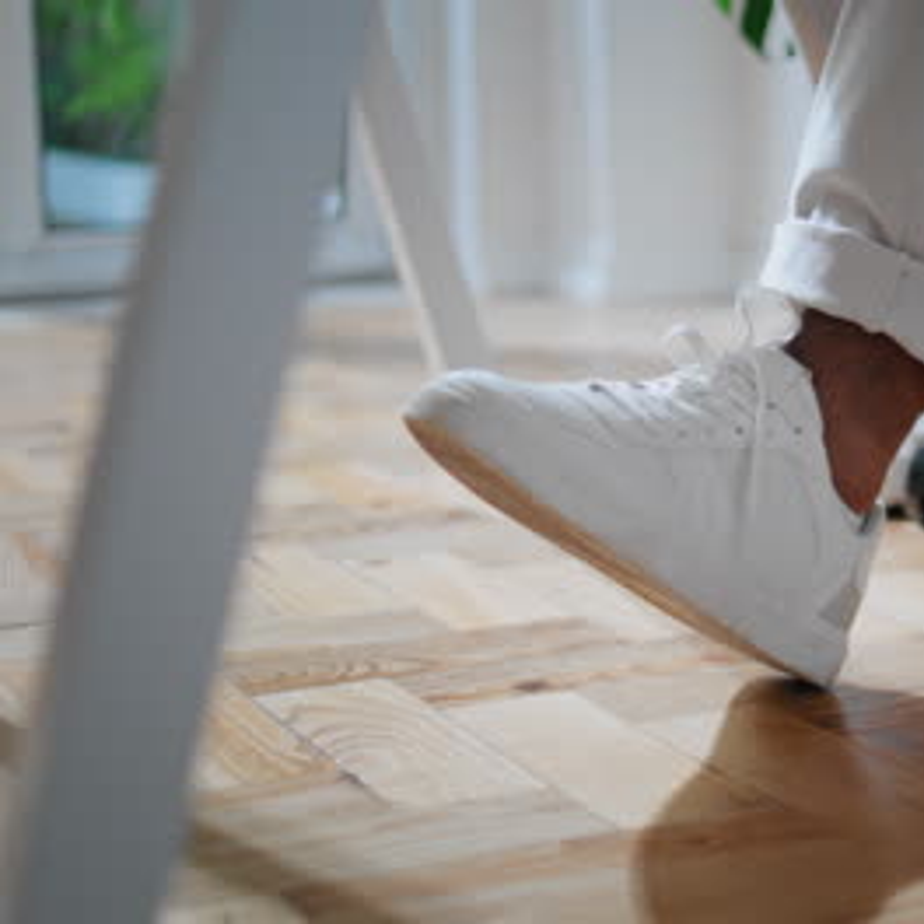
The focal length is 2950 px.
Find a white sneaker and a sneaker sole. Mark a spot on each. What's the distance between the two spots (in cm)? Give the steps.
White sneaker: at (677, 491), depth ≈ 155.0 cm
Sneaker sole: at (575, 540), depth ≈ 154.1 cm
Difference in the image plane ≈ 5.8 cm
Depth difference = 155.0 - 154.1 = 0.9 cm
Straight-line distance = sqrt(difference in the image plane^2 + depth difference^2) = sqrt(5.8^2 + 0.9^2) = 5.9 cm
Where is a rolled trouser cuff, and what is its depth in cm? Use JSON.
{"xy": [897, 306], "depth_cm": 156.5}
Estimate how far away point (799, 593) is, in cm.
161.4
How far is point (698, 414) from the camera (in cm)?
158.5
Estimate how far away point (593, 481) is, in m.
1.521
